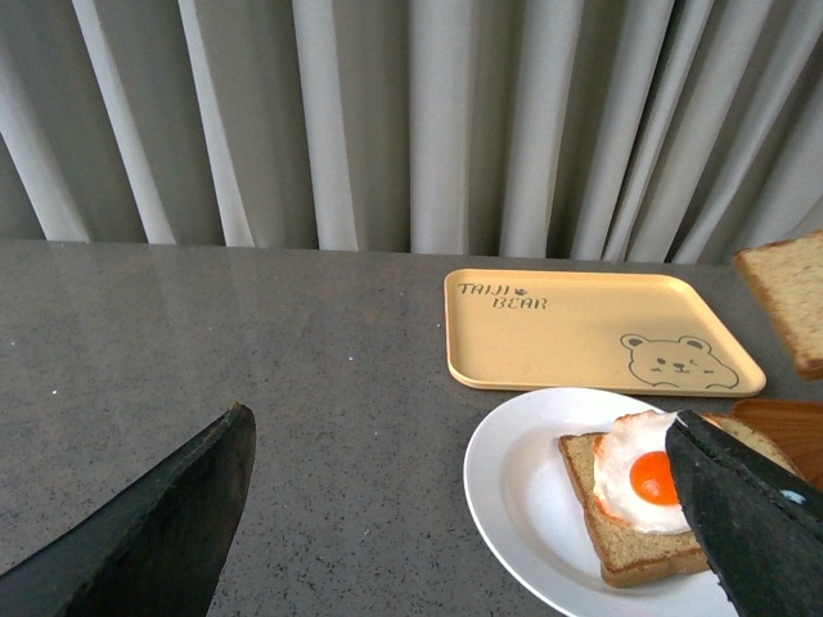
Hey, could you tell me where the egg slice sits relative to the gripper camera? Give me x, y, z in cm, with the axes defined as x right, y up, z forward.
(14.3, -11.3, 32.4)

